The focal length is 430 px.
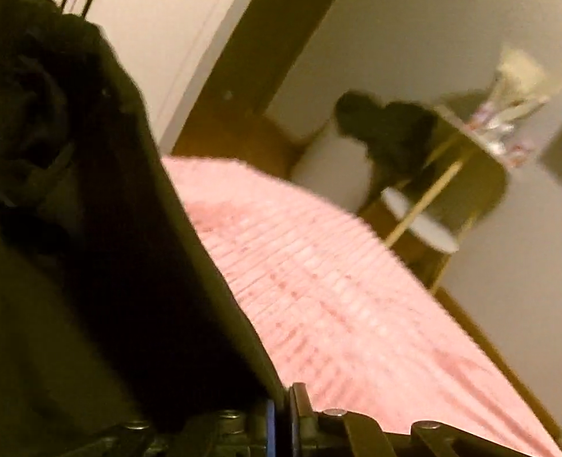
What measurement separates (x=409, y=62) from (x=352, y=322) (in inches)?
76.47

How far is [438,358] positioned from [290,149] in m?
2.078

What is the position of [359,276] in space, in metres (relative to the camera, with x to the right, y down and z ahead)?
(0.090, 0.054, 0.483)

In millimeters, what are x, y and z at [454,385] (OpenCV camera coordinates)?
(189, 165, 415)

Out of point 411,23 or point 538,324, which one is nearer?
point 538,324

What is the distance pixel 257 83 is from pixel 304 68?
0.299m

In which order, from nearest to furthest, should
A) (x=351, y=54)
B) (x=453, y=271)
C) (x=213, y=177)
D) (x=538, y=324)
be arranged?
(x=213, y=177) < (x=538, y=324) < (x=453, y=271) < (x=351, y=54)

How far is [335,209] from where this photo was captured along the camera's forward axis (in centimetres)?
61.0

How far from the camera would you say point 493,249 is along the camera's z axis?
5.863 ft

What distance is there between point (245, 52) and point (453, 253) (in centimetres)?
157.1

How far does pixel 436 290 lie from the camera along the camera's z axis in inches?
76.30

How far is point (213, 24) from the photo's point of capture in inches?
47.58

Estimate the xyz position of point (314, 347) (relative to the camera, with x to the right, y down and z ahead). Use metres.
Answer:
(0.029, 0.100, 0.354)

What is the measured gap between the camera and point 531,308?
5.447 ft

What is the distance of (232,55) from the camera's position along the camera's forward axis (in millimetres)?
2303

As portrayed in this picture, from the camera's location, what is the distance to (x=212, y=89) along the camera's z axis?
7.853ft

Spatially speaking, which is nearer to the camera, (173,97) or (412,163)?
(173,97)

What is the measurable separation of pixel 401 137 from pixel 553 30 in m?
0.942

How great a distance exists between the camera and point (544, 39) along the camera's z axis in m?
1.562

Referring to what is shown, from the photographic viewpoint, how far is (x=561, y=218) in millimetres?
1588

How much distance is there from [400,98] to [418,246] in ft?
2.530

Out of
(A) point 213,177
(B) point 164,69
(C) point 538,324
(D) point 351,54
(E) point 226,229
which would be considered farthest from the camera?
(D) point 351,54

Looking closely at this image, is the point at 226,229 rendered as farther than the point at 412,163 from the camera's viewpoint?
No
